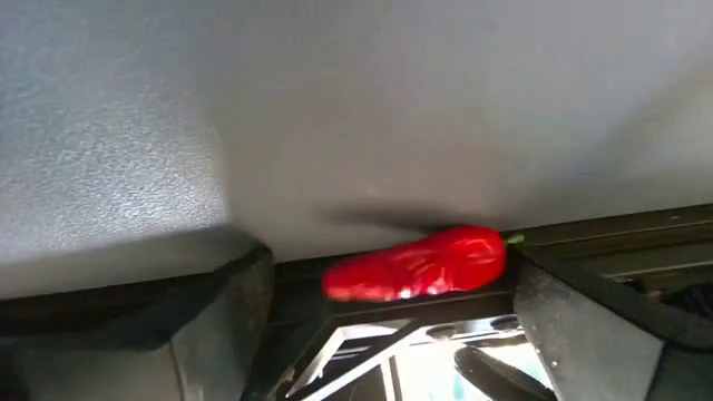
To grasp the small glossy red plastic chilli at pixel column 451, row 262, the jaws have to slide right.
